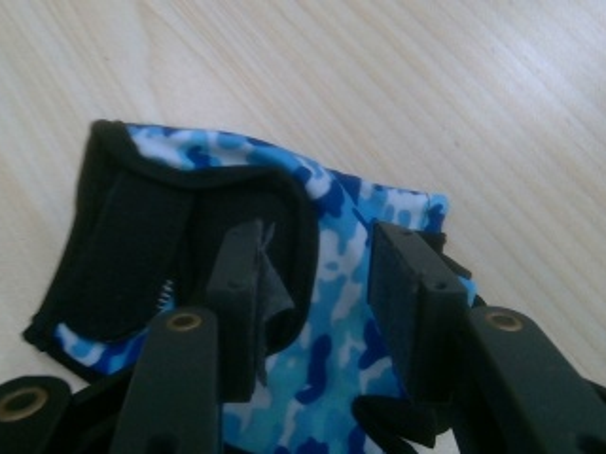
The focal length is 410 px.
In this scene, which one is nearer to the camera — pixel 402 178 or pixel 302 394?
pixel 302 394

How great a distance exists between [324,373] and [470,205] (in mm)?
87

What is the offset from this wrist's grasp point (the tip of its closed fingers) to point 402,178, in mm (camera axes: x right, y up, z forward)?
(33, 24, 35)

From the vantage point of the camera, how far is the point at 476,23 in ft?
0.579

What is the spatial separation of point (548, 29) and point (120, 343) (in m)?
0.205

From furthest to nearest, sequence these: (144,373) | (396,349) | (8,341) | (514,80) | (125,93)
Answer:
(514,80)
(125,93)
(8,341)
(396,349)
(144,373)

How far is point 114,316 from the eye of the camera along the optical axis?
0.090m

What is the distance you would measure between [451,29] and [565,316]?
0.119 m

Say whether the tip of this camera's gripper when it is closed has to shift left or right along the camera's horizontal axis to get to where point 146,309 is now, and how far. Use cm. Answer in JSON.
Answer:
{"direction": "left", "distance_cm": 3.7}

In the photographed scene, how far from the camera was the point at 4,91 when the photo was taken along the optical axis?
0.136 meters

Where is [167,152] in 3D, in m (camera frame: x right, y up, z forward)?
(-0.032, 0.018, 0.096)

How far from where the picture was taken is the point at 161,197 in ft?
0.310

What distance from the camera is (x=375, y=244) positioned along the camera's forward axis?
9.6cm

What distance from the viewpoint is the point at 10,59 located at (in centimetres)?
14.0

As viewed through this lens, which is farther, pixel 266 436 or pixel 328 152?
pixel 328 152

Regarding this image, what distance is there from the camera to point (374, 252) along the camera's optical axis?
9.7 cm

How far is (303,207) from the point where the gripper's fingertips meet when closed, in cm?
1.8

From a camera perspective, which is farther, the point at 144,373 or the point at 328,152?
the point at 328,152

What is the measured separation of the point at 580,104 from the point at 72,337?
0.196 meters

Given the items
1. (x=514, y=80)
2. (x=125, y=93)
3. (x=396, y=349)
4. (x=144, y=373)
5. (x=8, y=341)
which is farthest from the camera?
(x=514, y=80)

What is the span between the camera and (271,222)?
100 mm

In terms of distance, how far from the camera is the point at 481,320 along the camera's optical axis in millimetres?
69

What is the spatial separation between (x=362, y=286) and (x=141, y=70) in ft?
0.369

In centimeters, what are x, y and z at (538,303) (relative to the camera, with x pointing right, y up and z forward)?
(7.7, -2.5, 14.0)

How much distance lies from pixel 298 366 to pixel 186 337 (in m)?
0.037

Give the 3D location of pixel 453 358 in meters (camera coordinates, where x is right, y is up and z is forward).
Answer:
(0.026, -0.023, 0.073)

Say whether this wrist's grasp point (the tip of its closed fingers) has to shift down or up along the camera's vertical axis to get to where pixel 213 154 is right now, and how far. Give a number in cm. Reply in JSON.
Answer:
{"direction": "up", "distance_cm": 2.4}
